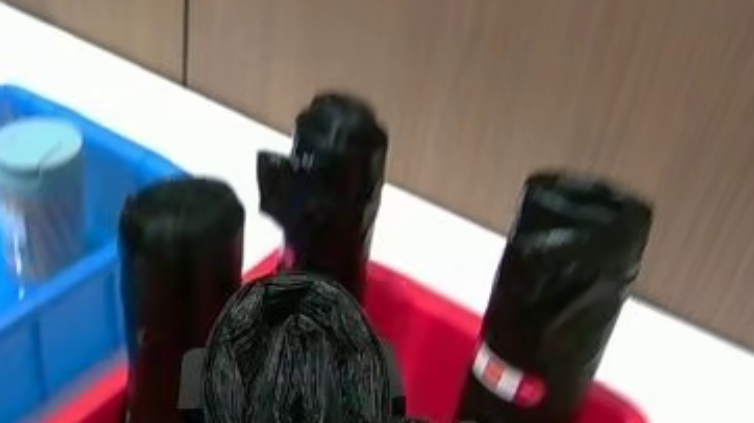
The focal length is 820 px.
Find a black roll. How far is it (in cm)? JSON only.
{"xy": [571, 259], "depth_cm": 27.6}
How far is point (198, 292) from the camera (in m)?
0.264
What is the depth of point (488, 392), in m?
0.309
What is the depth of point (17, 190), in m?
0.427
